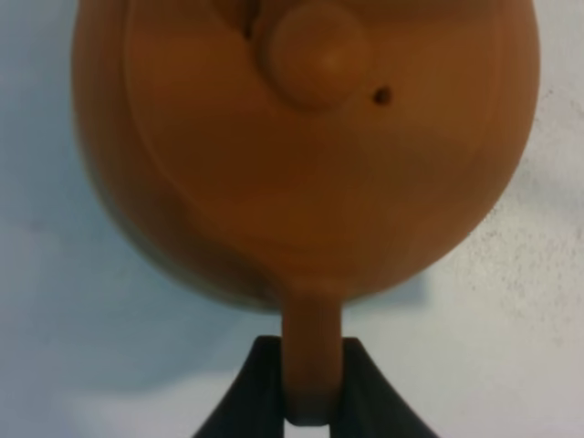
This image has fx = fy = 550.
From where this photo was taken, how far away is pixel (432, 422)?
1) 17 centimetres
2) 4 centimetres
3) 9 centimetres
1
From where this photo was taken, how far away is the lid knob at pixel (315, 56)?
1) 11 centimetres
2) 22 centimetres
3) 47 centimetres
1
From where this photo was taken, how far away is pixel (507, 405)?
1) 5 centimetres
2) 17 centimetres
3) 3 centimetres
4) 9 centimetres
2
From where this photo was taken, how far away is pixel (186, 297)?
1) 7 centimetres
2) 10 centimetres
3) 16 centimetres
3
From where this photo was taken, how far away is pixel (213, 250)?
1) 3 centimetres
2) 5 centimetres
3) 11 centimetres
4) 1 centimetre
3
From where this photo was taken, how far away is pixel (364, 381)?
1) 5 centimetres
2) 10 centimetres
2
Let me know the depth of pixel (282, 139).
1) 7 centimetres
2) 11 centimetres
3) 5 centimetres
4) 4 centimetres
2
